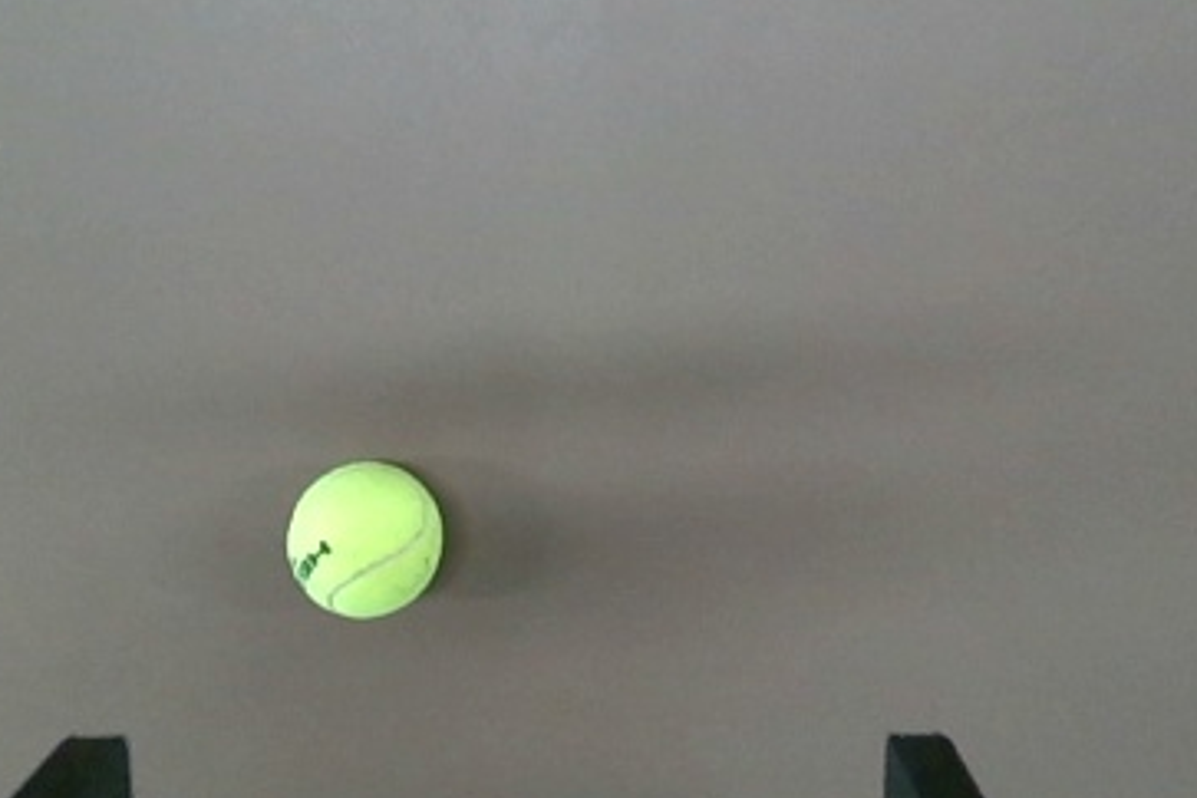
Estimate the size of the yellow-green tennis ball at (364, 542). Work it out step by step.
Real size ≈ 6.6 cm
Opposite edges: (364, 463), (364, 618)
Size in pixels = 618 - 463 = 155 px
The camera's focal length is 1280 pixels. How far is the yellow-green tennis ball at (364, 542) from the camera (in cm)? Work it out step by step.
Depth = focal length × real size / size in pixels = 1280 × 6.6 / 155 = 54.5 cm
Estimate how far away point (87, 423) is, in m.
0.583
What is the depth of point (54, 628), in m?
0.597
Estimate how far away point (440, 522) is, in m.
0.565
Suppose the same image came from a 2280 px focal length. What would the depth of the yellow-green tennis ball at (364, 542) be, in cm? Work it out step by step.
Depth = focal length × real size / size in pixels = 2280 × 6.6 / 155 = 97.1 cm
